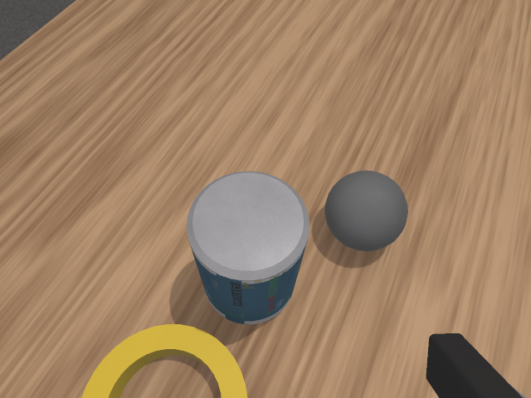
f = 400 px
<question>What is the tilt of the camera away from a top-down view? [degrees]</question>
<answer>31</answer>
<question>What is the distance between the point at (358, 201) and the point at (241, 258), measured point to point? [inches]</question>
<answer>4.7</answer>
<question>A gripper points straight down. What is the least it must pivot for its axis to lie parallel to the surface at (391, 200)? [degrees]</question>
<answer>66</answer>
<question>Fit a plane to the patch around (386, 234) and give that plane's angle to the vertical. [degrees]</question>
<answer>25</answer>
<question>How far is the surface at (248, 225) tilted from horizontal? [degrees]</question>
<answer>0</answer>
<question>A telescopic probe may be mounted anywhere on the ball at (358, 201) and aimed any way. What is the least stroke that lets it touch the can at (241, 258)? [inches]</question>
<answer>1.5</answer>
